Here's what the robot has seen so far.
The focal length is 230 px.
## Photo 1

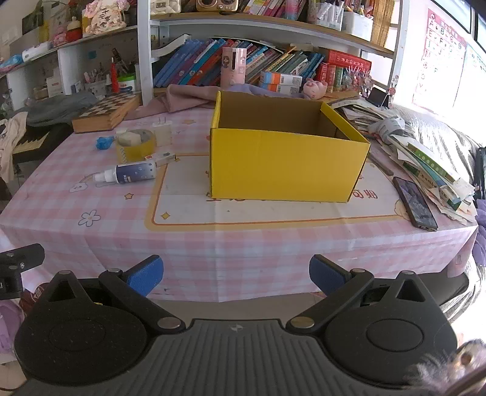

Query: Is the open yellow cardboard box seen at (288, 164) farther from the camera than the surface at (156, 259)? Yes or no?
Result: yes
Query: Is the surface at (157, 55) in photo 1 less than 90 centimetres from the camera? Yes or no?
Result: yes
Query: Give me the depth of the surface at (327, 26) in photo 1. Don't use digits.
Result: fifty-five centimetres
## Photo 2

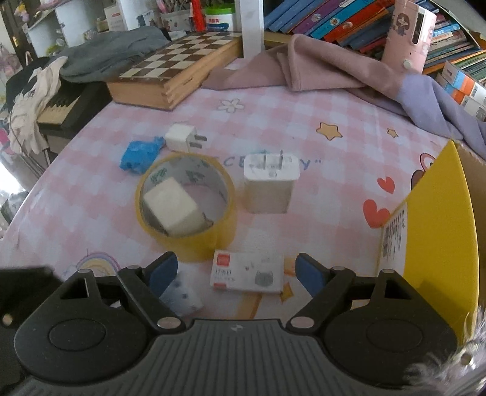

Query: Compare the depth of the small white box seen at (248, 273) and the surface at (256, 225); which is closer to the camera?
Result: the small white box seen at (248, 273)
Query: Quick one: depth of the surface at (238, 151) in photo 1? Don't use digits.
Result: thirty-one centimetres
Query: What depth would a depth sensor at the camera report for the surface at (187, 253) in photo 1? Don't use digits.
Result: thirty-one centimetres
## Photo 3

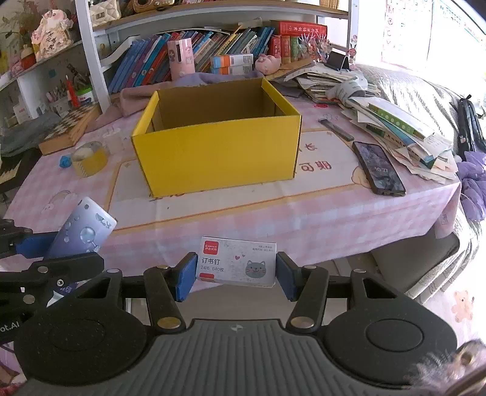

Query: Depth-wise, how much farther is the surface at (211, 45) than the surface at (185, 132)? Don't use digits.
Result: forty centimetres
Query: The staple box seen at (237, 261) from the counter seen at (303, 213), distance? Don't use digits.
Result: twenty-two centimetres
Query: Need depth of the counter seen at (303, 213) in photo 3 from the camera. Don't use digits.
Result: thirty-three centimetres
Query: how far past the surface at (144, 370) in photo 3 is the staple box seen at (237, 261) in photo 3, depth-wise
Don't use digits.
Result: eleven centimetres
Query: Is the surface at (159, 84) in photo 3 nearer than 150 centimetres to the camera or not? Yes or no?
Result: yes
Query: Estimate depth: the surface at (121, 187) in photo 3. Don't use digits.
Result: forty centimetres
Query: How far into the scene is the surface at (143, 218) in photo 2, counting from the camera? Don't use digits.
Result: seventeen centimetres
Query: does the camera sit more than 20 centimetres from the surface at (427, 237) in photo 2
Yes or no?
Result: no
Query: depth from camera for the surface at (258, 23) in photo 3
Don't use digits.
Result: seventy centimetres
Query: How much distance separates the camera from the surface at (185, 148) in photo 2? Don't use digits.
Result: twenty-six centimetres
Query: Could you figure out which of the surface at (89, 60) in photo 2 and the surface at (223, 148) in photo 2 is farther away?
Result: the surface at (89, 60) in photo 2
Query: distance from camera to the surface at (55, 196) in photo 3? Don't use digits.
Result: thirty-nine centimetres
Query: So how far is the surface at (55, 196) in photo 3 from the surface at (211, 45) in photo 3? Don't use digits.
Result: seventy-one centimetres
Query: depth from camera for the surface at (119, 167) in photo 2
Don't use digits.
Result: twenty-six centimetres
